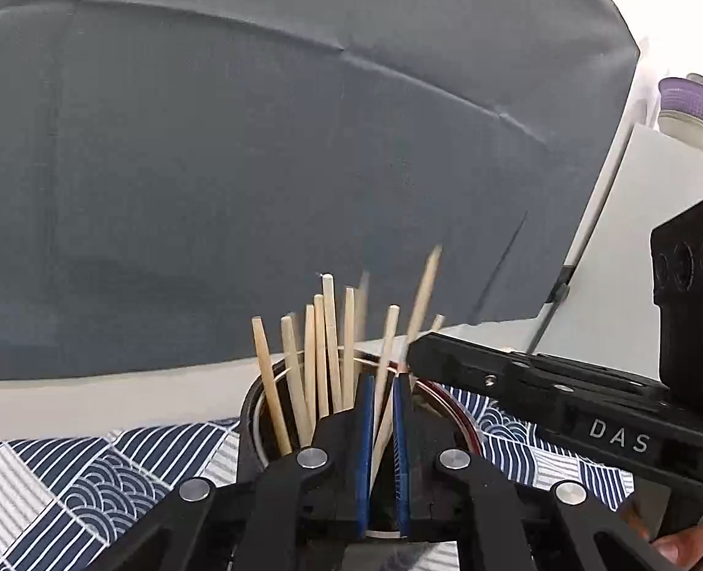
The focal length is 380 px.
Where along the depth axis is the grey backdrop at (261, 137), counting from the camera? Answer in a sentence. The grey backdrop at (261, 137) is at a depth of 10.3 inches.
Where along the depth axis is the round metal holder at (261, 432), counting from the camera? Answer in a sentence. The round metal holder at (261, 432) is at a depth of 5.2 inches.
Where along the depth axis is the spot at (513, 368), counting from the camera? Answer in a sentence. The spot at (513, 368) is at a depth of 4.7 inches.
